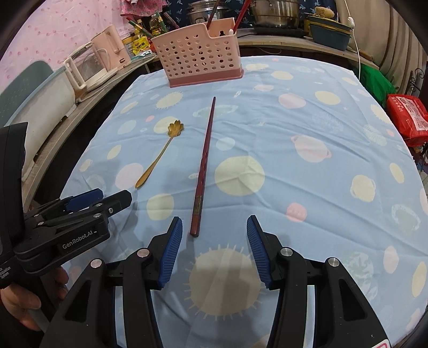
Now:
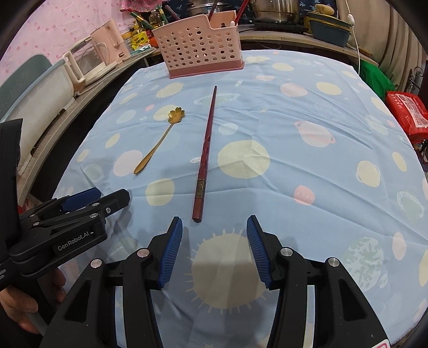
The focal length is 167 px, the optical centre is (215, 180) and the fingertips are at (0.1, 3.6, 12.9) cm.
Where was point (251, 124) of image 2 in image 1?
[249, 139]
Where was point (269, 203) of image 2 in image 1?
[262, 219]
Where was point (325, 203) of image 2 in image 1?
[317, 220]
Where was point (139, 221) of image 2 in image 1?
[140, 233]
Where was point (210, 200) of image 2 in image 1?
[207, 216]
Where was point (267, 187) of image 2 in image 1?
[261, 204]
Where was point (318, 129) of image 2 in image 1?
[315, 143]
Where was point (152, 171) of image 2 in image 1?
[152, 186]
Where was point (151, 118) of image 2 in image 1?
[151, 130]
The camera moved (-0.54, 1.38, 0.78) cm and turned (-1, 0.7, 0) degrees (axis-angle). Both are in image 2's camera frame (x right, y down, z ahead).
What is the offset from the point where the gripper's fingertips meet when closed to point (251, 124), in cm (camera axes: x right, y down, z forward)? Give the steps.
Match in image 1: (249, 139)
Lens distortion: too large to triangulate
Depth by eye ~ 19.3 cm
Right of the camera ~ 4.5 cm
Down from the camera ~ -6.8 cm
From the fingertips = (right, down, depth) - fingertips = (4.5, -6.8, 19.3) - (0.1, 3.6, 12.9) = (4.4, -10.4, 6.4) cm
Between the fingers? no
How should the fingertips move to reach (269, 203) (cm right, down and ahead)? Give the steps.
Match in image 1: (262, 219)
Lens distortion: too large to triangulate
Depth by eye ~ 13.6 cm
Right of the camera ~ 4.6 cm
Down from the camera ~ 2.0 cm
From the fingertips = (right, down, depth) - fingertips = (4.6, 2.0, 13.6) - (0.1, 3.6, 12.9) = (4.5, -1.6, 0.7) cm
Between the fingers? maybe
